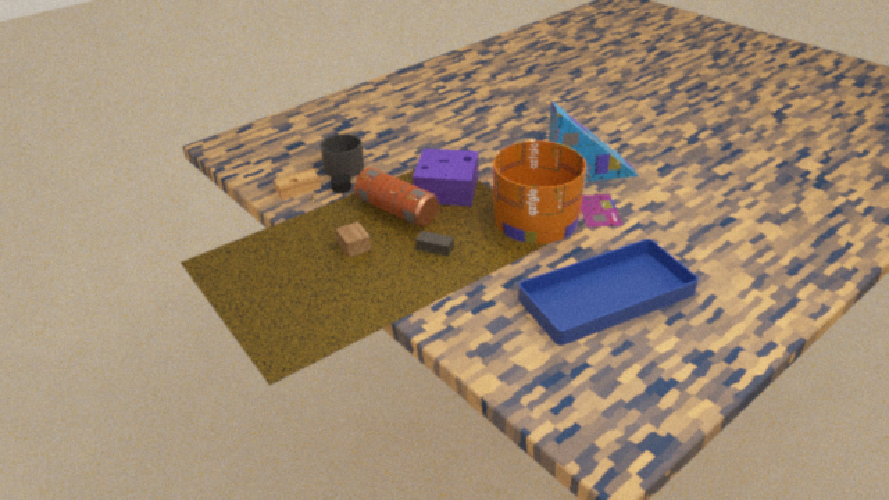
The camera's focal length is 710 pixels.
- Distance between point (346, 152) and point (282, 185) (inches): 5 inches
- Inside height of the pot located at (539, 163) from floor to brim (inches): 4 inches
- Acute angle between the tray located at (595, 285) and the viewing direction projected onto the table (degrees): 66 deg
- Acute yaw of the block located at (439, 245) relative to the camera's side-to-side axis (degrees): 21 deg
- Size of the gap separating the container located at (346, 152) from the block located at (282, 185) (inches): 1 inch
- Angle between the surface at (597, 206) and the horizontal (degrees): 0 deg
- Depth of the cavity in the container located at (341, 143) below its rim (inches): 2 inches
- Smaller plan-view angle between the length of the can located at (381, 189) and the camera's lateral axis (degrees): 40 deg
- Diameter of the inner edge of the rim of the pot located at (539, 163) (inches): 5 inches
